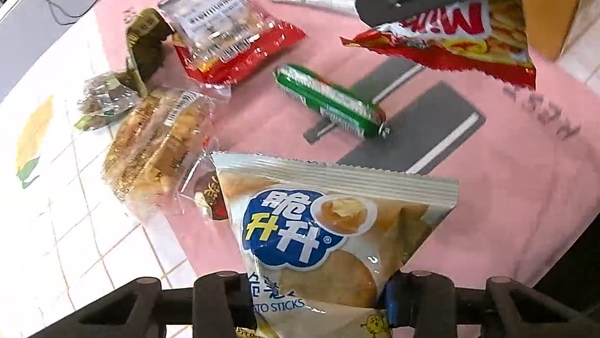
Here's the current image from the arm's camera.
<question>To get the golden pastry pack sliding away from the green roll, which side of it do I hit, left or right, camera view?</question>
<answer>Right</answer>
<question>In pixel coordinates, is x of the green roll minus x of the golden pastry pack negative or positive?</question>
<answer>Positive</answer>
